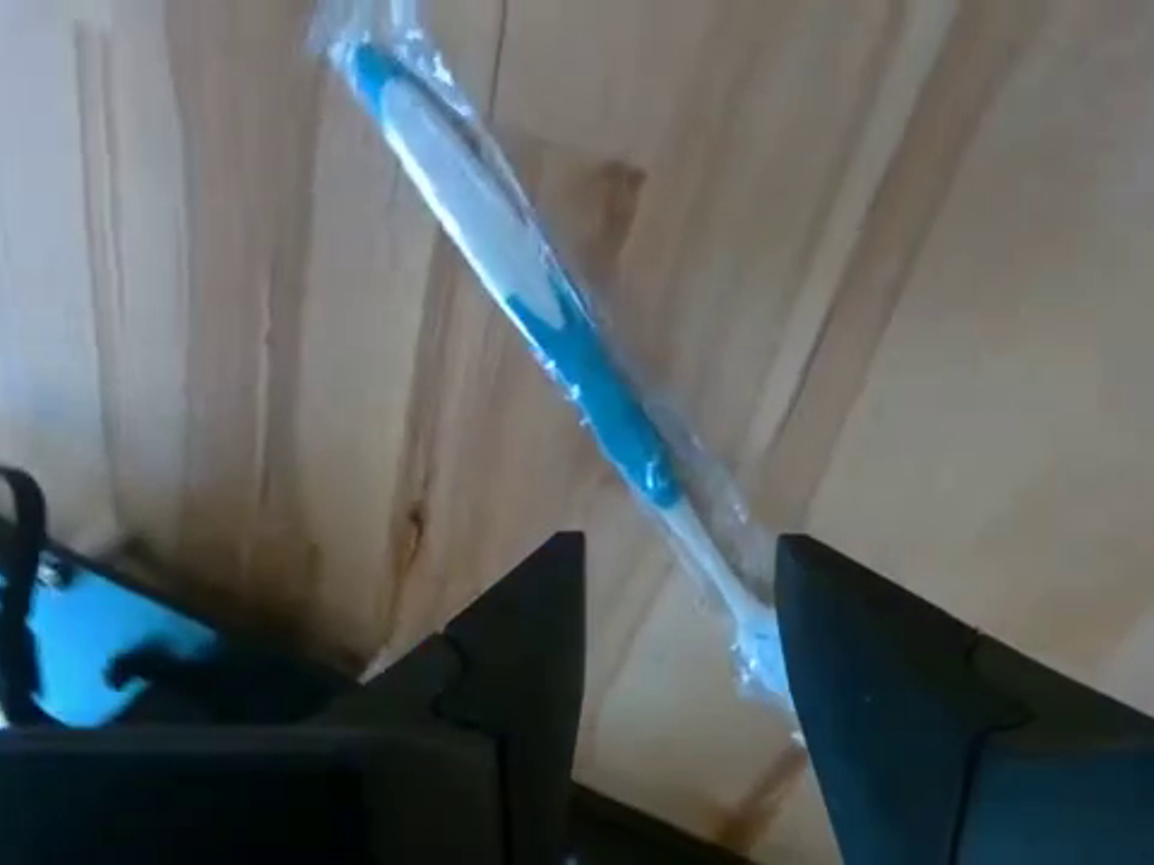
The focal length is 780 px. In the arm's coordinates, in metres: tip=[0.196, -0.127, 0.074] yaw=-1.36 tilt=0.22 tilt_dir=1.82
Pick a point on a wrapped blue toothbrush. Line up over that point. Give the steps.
Wrapped blue toothbrush: pixel (546, 337)
Spot straight below the gripper: (717, 415)
Error right in the picture ≈ -0.038 m
Error up in the picture ≈ 0.016 m
Picture right, in the arm's axes = (cos(yaw), sin(yaw)) = (cos(-1.36), sin(-1.36)) = (0.209, -0.978)
Picture up, in the arm's axes = (-sin(yaw), cos(yaw)) = (0.978, 0.209)
Move = error right × picture right + error up × picture up = -0.038 × (0.209, -0.978) + 0.016 × (0.978, 0.209) = (0.008, 0.041) m
Target = tip + move = (0.196, -0.127) + (0.008, 0.041) = (0.204, -0.086) m
Length of the move = √(0.008² + 0.041²) = 0.042 m
Lined up to begin with (within 0.02 m)? 0.042 ≥ 0.02, so no
